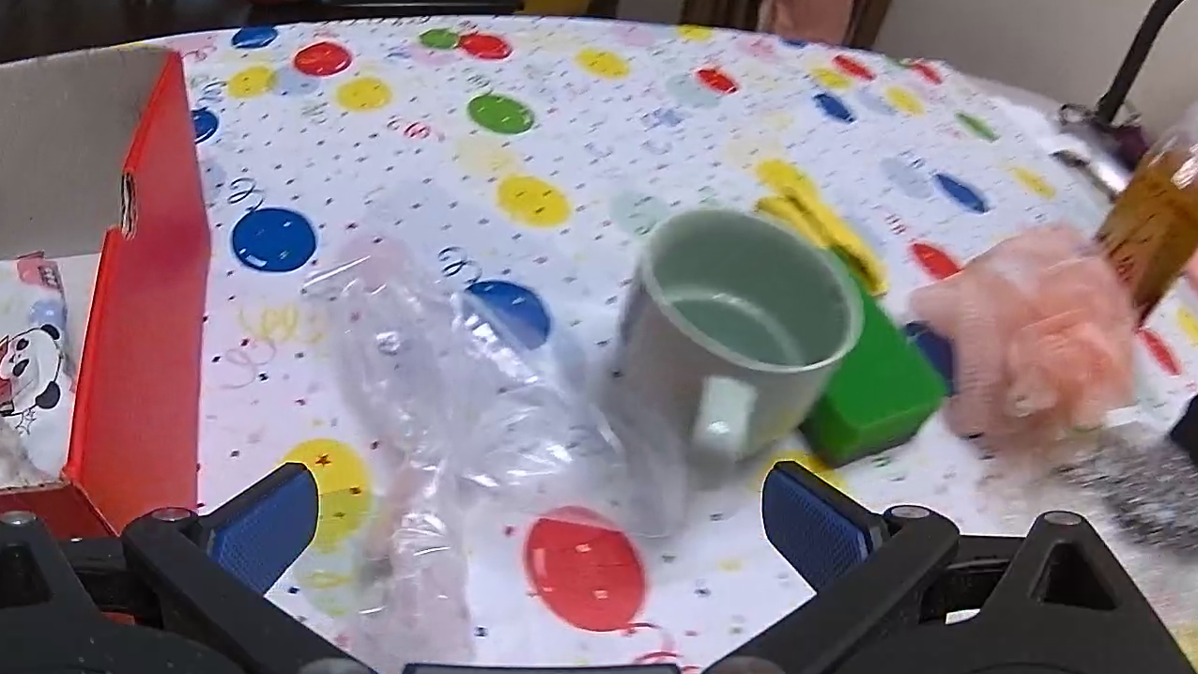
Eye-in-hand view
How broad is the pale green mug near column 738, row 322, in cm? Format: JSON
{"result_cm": 7.8}

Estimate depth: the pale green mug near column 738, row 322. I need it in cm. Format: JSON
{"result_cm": 29.6}

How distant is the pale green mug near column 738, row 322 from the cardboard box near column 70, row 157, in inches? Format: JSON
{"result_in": 12.3}

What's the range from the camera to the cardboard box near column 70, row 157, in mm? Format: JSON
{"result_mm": 268}

